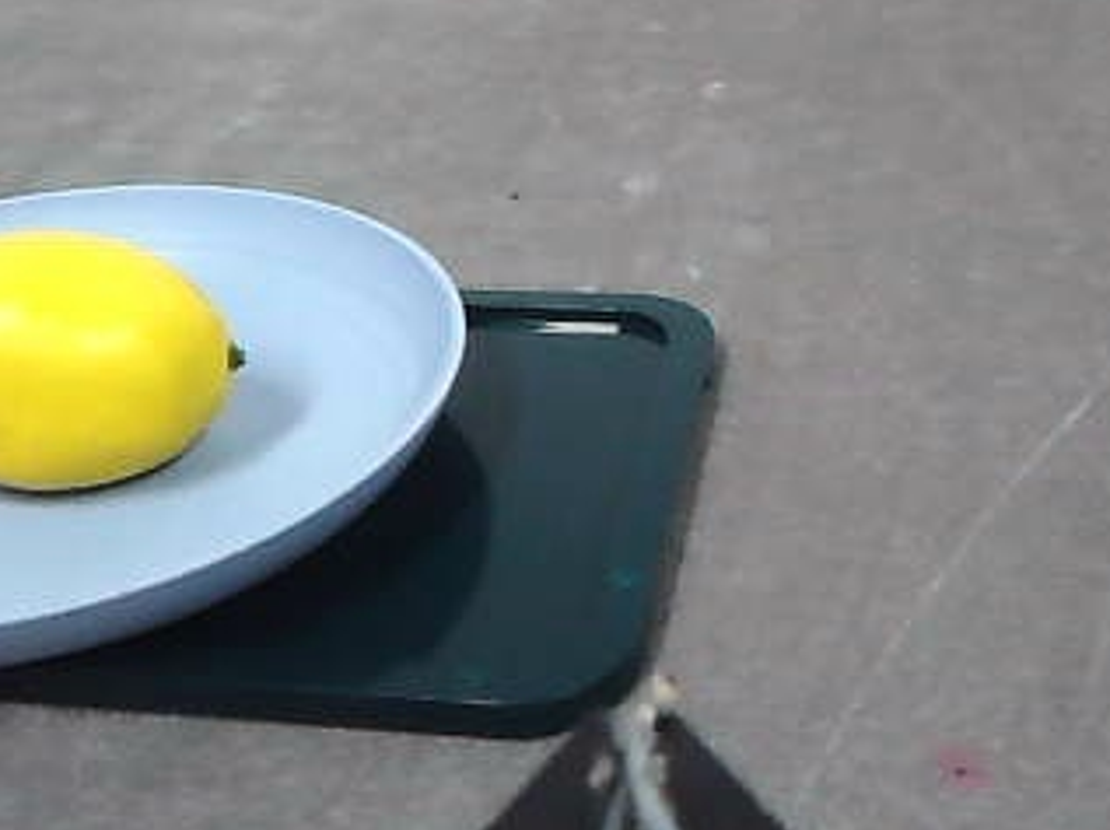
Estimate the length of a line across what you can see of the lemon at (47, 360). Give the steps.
Real span ≈ 5.7 cm
Opposite edges: (47, 232), (47, 492)
Span in the image = 492 - 232 = 260 px
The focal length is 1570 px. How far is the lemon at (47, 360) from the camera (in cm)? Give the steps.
Depth = focal length * real span / span in the image = 1570 * 5.7 / 260 = 34.4 cm
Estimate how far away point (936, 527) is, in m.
0.35
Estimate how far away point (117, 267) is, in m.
0.35
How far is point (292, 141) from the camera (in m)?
0.54
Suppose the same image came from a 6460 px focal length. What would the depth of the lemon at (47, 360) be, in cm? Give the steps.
Depth = focal length * real span / span in the image = 6460 * 5.7 / 260 = 141.6 cm
